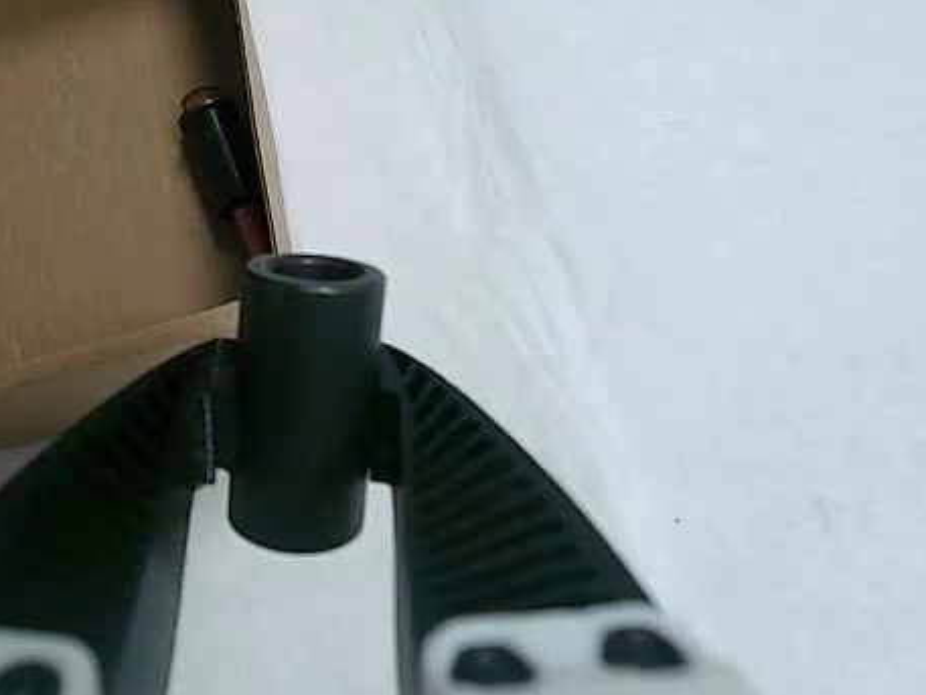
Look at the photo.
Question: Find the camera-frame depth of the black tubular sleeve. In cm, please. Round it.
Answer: Roughly 13 cm

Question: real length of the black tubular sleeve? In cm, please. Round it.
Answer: Roughly 4 cm

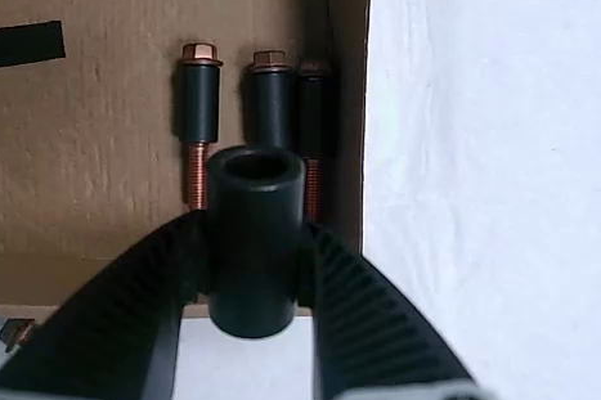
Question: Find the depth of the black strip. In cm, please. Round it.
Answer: Roughly 26 cm

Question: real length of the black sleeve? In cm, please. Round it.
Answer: Roughly 4 cm

